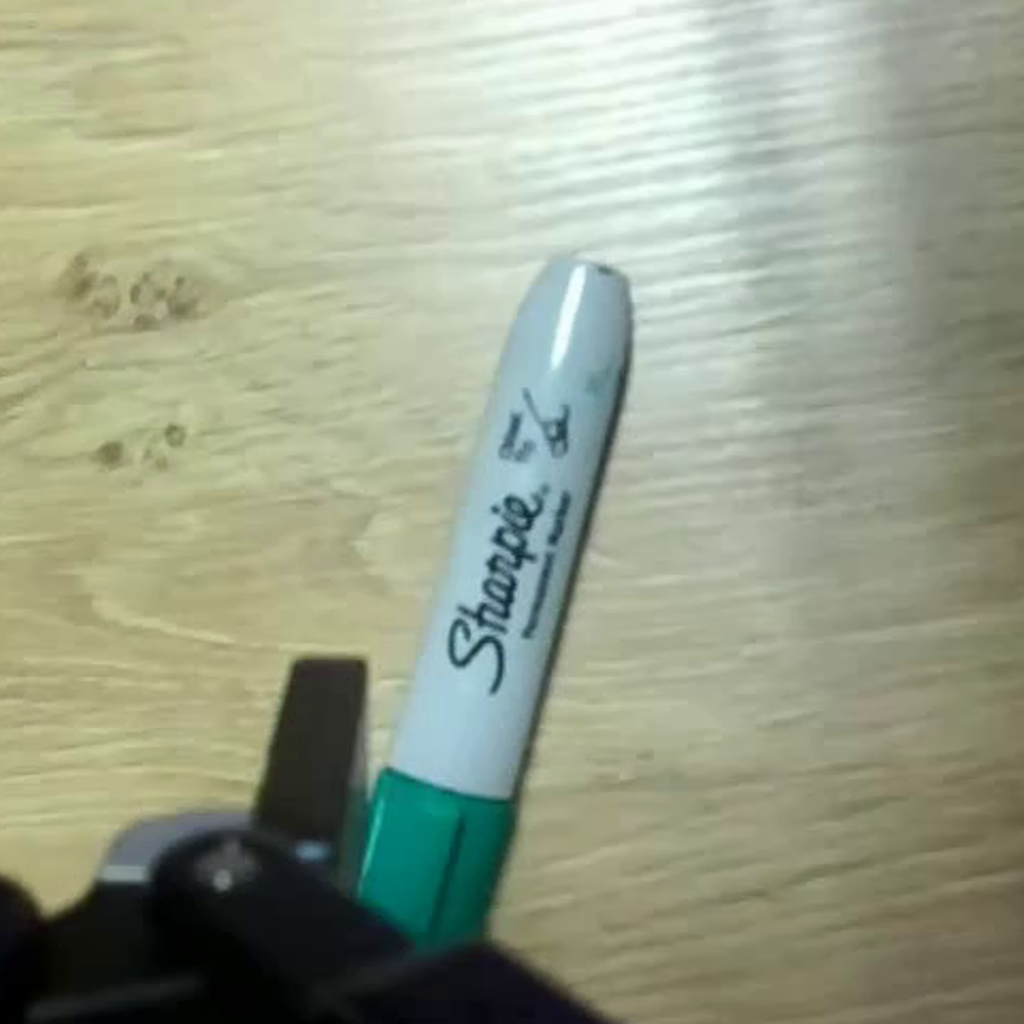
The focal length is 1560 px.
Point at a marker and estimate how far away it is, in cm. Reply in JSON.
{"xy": [443, 790], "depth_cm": 25.1}
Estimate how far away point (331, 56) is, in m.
0.263
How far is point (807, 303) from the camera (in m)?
0.251
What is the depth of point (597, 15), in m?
0.256
